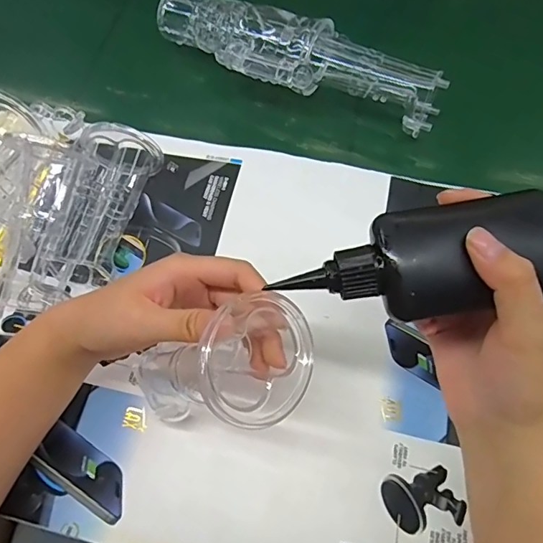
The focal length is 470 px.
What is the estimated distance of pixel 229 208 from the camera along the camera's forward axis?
418mm

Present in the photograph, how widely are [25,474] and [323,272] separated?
267mm

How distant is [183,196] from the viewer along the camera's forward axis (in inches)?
16.74

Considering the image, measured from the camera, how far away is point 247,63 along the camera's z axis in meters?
0.431

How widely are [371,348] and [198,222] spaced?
0.182 m

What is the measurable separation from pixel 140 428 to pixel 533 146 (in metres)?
0.609

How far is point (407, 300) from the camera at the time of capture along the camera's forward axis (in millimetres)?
229

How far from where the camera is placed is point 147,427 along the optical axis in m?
0.353

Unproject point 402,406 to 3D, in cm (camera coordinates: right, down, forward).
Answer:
(9.7, 9.9, 35.6)

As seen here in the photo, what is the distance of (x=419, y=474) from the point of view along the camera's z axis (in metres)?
0.340

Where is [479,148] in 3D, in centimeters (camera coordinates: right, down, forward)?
(30.2, -18.0, 67.8)

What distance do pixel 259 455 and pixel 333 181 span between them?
24.1 cm

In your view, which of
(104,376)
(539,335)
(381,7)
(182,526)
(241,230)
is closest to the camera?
(539,335)

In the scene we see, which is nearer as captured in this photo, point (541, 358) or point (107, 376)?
point (541, 358)

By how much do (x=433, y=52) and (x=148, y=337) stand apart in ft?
1.885

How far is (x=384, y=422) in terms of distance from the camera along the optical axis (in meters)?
0.352

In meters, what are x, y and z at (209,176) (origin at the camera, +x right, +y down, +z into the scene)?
(-0.059, -0.089, 0.432)

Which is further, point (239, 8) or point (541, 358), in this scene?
point (239, 8)

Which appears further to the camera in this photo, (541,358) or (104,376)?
(104,376)

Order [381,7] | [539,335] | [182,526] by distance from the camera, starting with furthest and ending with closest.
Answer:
[381,7] → [182,526] → [539,335]

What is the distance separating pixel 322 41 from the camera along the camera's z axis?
17.46 inches

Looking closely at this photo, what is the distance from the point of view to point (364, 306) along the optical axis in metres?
0.386

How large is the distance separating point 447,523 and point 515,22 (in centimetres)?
57.5
